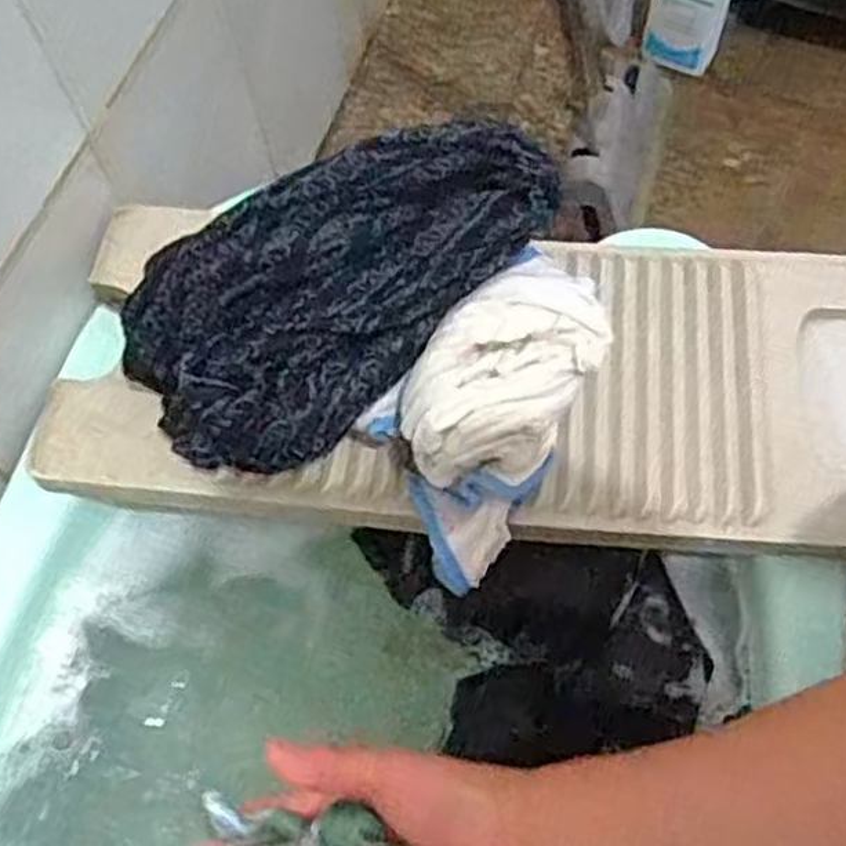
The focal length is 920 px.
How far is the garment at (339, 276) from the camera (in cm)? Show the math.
Edge pixels: (178, 455), (509, 123)
Physical size ≈ 26.1 cm
Apparent size = √((509 − 178)² + (455 − 123)²) = 469 px
Distance = focal length × physical size / apparent size = 920 × 26.1 / 469 = 51.2 cm
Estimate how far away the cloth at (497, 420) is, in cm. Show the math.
Edge pixels: (592, 281), (422, 526)
Physical size ≈ 16.4 cm
Apparent size = √((592 − 422)² + (526 − 281)²) = 298 px
Distance = focal length × physical size / apparent size = 920 × 16.4 / 298 = 50.6 cm
